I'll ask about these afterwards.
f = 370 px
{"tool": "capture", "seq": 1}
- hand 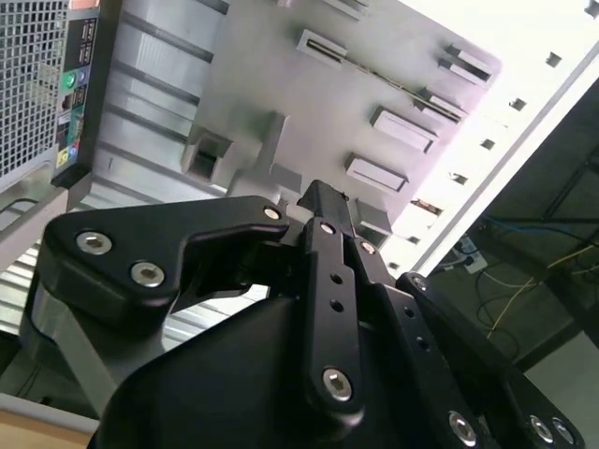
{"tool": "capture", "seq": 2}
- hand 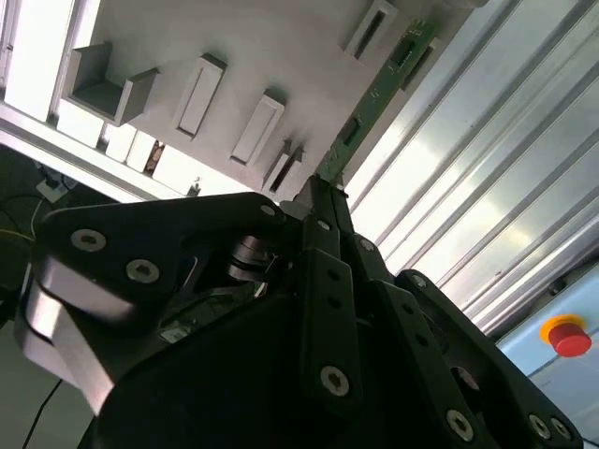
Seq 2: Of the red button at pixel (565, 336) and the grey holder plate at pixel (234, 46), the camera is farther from the red button.
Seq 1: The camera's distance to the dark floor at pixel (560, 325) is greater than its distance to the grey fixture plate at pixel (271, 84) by 126.5 cm.
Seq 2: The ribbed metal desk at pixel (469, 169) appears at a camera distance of 29.2 cm.
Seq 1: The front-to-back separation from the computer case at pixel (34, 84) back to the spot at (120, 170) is 12.8 cm.
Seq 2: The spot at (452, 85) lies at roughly 26.0 cm from the camera.
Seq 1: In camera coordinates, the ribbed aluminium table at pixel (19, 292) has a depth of 45.0 cm.
